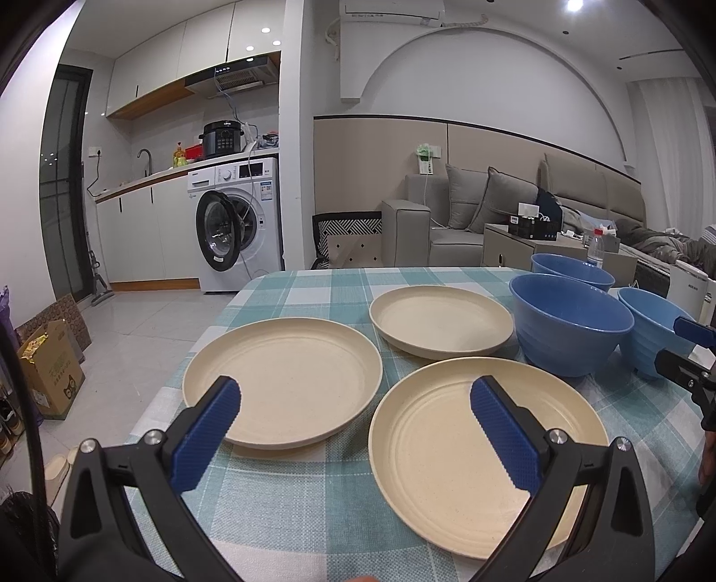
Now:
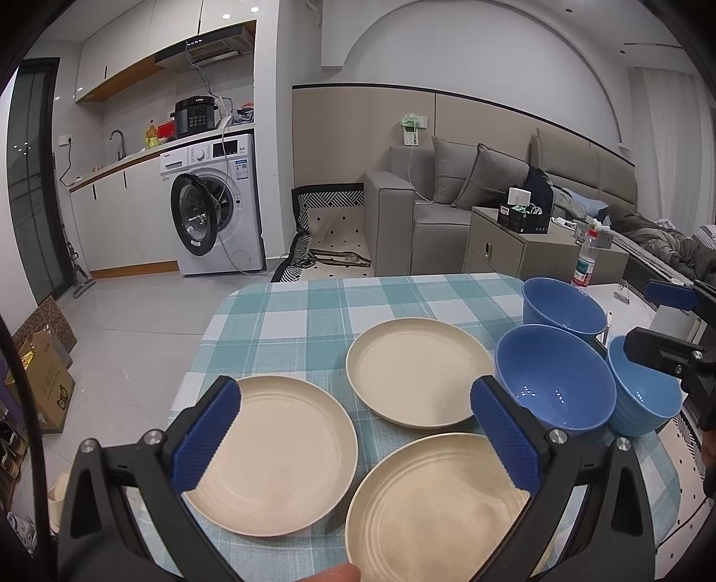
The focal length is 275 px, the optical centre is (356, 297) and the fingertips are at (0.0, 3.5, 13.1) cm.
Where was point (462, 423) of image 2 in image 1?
[483, 351]
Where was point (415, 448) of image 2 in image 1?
[438, 372]
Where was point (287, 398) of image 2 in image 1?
[311, 339]
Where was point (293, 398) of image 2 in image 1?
[316, 339]
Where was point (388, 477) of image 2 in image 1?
[412, 399]
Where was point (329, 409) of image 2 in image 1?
[352, 345]
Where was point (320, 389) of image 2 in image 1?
[344, 328]
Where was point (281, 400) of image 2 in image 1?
[304, 341]
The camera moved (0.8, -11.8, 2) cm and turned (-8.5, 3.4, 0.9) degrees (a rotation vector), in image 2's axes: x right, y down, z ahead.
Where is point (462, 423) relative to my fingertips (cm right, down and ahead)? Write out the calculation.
Same point in image 1: (483, 351)
Lens distortion: too large to triangulate
Estimated depth ≈ 28.4 cm
Right of the camera ≈ 12.6 cm
Down from the camera ≈ 14.8 cm
Offset = (right, down, depth) - fingertips = (12.6, 14.8, 28.4) - (0.0, 3.5, 13.1) = (12.6, 11.3, 15.3) cm
Would closing now pinch that exact spot? no
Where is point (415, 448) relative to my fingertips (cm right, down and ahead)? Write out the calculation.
Same point in image 1: (438, 372)
Lens distortion: too large to triangulate
Estimated depth ≈ 23.6 cm
Right of the camera ≈ 5.9 cm
Down from the camera ≈ 14.8 cm
Offset = (right, down, depth) - fingertips = (5.9, 14.8, 23.6) - (0.0, 3.5, 13.1) = (5.9, 11.3, 10.5) cm
Would closing now pinch that exact spot? no
